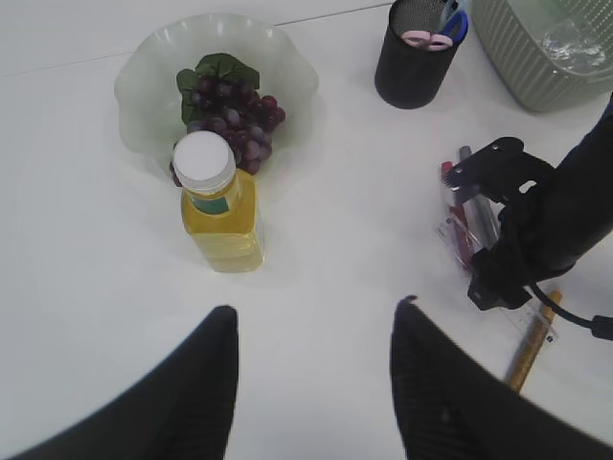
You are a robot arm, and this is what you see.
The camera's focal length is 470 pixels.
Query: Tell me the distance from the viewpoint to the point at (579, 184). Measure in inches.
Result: About 11.8 in
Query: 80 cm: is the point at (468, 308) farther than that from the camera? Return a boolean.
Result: False
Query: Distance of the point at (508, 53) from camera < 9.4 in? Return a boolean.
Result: False
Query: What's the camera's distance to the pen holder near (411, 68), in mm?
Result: About 503 mm
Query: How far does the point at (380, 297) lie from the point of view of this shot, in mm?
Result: About 486 mm
